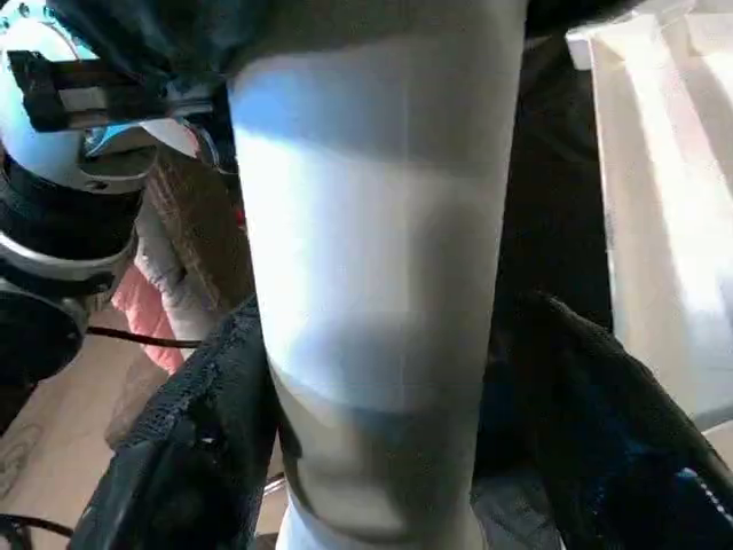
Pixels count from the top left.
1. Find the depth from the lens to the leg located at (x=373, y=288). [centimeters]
Looks like 6.5 centimeters.
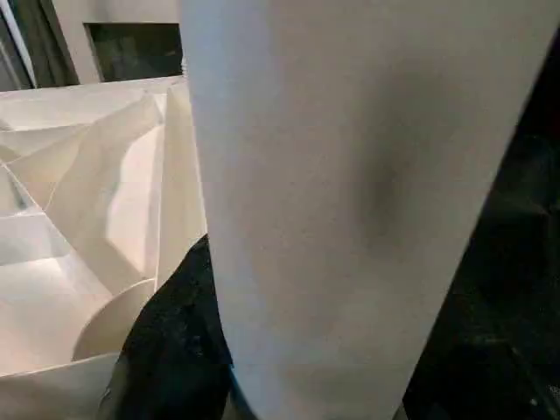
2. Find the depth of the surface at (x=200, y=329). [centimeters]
Looks like 6.7 centimeters.
